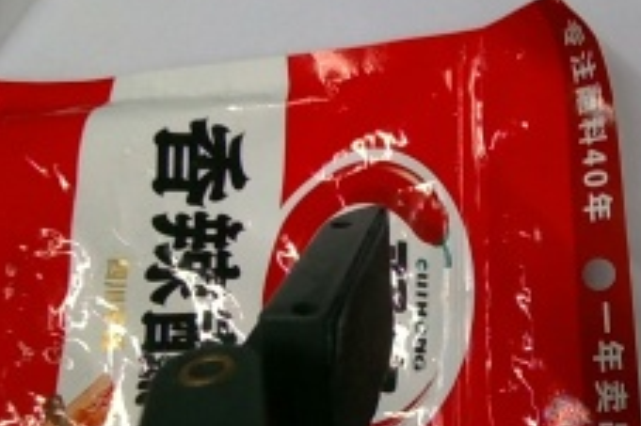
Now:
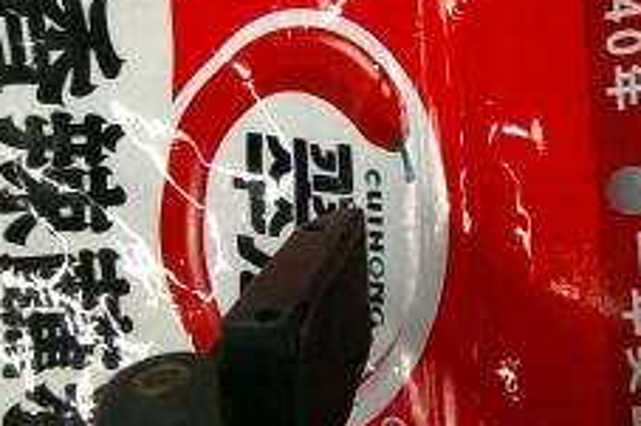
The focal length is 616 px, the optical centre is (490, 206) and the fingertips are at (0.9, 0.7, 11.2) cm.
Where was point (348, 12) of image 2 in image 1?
[410, 152]
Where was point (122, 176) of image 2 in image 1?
[239, 258]
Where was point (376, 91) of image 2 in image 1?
[427, 205]
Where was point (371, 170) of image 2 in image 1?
[420, 259]
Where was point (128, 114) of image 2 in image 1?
[248, 215]
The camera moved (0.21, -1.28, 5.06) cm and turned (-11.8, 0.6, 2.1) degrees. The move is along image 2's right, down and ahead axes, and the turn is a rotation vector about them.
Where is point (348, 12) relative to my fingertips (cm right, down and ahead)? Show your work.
Same point in image 1: (410, 152)
Lens distortion: small
With the camera's turn undone = (410, 152) rotated by (11.8, -0.6, -2.1) degrees = (396, 23)
Disparity in x = 396 - 348 = 48 px
Pixels from centre = 396 - 490 = -94 px
Depth = (focal length · move right - pixels from centre · move ahead) / disparity = (616 · 0.21 - (-94) · 5.06) / 48 = (129.36 - (-475.64)) / 48 = 605 / 48 = 12.6 cm
Right of the camera = (x - centre x) · depth / focal length = (348 - 490) · 12.6 / 616 = -2.9 cm
Down from the camera = (y - centre y) · depth / focal length = (12 - 206) · 12.6 / 616 = -4.0 cm
Offset = (right, down, depth) - fingertips = (-2.9, -4.0, 12.6) - (0.9, 0.7, 11.2) = (-3.8, -4.7, 1.4) cm
Would closing now pinch that exact spot? no
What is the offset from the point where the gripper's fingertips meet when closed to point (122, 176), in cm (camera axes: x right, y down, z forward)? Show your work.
Same point in image 1: (239, 258)
Lens distortion: small
With the camera's turn undone = (239, 258) rotated by (11.8, -0.6, -2.1) degrees = (231, 140)
Disparity in x = 231 - 122 = 109 px
Pixels from centre = 231 - 490 = -259 px
Depth = (focal length · move right - pixels from centre · move ahead) / disparity = (616 · 0.21 - (-259) · 5.06) / 109 = (129.36 - (-1310.54)) / 109 = 1439.9 / 109 = 13.2 cm
Right of the camera = (x - centre x) · depth / focal length = (122 - 490) · 13.2 / 616 = -7.9 cm
Down from the camera = (y - centre y) · depth / focal length = (176 - 206) · 13.2 / 616 = -0.6 cm
Offset = (right, down, depth) - fingertips = (-7.9, -0.6, 13.2) - (0.9, 0.7, 11.2) = (-8.8, -1.3, 2.0) cm
Would closing now pinch that exact spot? no
